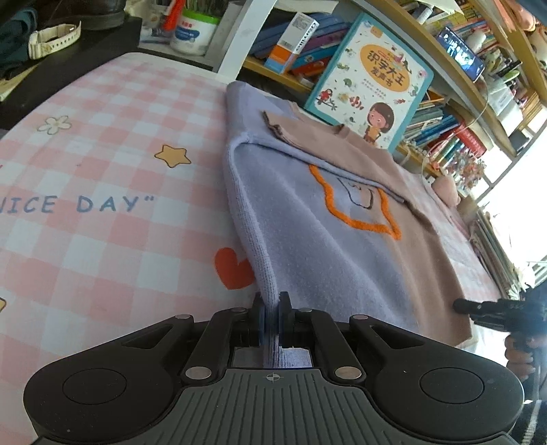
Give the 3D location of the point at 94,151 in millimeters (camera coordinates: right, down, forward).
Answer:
(-161, -76, 178)

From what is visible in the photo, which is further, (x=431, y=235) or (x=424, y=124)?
(x=424, y=124)

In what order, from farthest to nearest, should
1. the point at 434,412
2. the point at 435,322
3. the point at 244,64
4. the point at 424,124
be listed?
the point at 424,124, the point at 244,64, the point at 435,322, the point at 434,412

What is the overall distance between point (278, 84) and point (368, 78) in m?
0.20

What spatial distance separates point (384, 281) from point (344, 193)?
124mm

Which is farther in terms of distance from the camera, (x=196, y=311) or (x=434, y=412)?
(x=196, y=311)

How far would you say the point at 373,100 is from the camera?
485mm

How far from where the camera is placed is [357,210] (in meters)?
0.30

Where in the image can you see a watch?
(51, 37)

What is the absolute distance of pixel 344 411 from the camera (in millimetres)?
45

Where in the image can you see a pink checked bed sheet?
(102, 154)

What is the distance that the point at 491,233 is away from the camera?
21.91 inches

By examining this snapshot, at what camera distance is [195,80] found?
35.5 cm

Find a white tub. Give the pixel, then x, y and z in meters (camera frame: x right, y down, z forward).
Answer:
(191, 30), at (-0.172, -0.427, 0.384)

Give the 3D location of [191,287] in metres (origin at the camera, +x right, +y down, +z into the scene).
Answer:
(-0.053, 0.033, 0.156)

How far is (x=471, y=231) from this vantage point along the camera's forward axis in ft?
1.98

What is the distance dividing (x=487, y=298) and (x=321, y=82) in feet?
2.01

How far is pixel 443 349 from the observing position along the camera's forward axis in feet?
0.20

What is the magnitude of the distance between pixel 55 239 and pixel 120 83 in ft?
0.87

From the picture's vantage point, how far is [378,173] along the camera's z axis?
389 mm

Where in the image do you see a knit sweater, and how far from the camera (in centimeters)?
(307, 223), 21.0 centimeters
